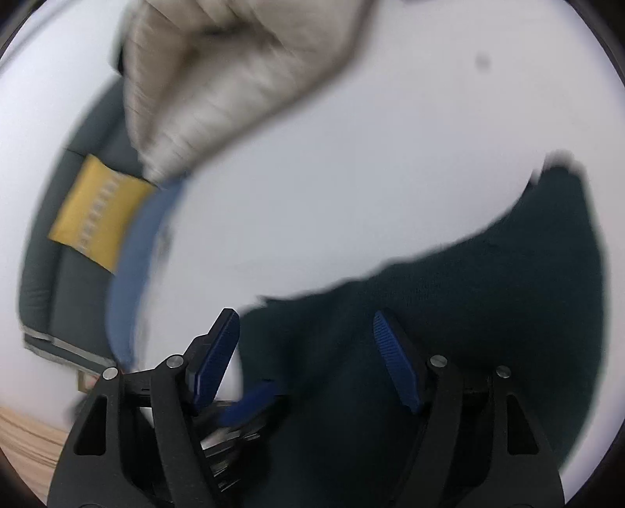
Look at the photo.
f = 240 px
| the spot at pixel (289,100) camera distance | 28.0 centimeters |
| estimated depth of the spot at pixel (262,252) | 25.1 centimeters |
| deeper of the spot at pixel (367,95) and the spot at pixel (242,167) | The spot at pixel (242,167) |
| the spot at pixel (286,228) or the spot at pixel (192,308) in front | The spot at pixel (286,228) |
| depth reading for the spot at pixel (139,322) | 56.8 centimeters |
| the spot at pixel (289,100) distance from the spot at pixel (242,167) | 14.1 centimeters |
